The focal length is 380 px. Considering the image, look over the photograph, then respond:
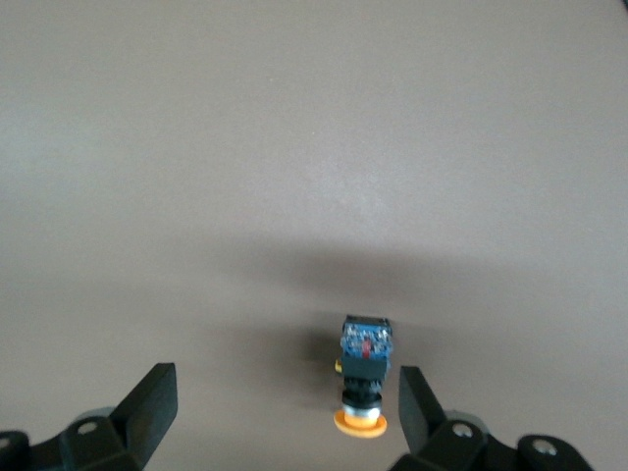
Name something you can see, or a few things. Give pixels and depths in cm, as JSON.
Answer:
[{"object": "button", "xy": [362, 378], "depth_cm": 26.7}]

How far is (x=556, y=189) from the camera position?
0.900 ft

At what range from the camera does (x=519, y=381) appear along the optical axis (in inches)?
11.12

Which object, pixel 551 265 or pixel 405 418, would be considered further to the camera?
pixel 551 265

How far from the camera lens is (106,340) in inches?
12.50

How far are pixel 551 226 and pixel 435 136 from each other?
10.7 centimetres

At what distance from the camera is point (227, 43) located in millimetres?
296

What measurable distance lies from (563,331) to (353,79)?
0.244 m

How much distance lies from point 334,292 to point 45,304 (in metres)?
0.248

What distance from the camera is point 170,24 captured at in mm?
301

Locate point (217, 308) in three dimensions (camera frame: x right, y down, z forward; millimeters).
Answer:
(-80, 58, 306)

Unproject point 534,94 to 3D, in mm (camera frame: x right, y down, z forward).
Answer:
(158, -104, 273)

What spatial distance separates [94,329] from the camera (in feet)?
1.045

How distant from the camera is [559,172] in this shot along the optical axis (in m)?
0.274

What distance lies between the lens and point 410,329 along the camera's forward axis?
0.291 m

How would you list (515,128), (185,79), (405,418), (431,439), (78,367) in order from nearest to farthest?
(431,439), (405,418), (515,128), (185,79), (78,367)

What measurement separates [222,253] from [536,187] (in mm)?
243

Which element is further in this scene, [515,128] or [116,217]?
[116,217]
